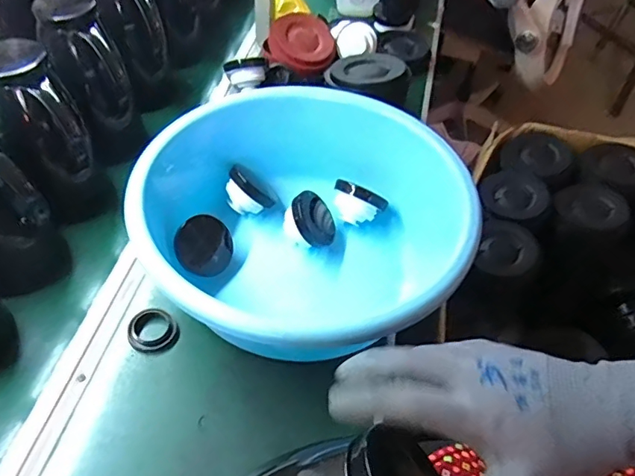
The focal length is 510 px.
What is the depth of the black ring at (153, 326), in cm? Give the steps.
Edges: (127, 331), (179, 331)
True span ≈ 6.2 cm
Span in the image = 179 − 127 = 52 px
Depth = focal length × true span ÷ span in the image = 510 × 6.2 ÷ 52 = 60.8 cm
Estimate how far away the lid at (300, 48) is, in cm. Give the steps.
Edges: (264, 44), (336, 44)
True span ≈ 12.8 cm
Span in the image = 336 − 264 = 72 px
Depth = focal length × true span ÷ span in the image = 510 × 12.8 ÷ 72 = 90.7 cm
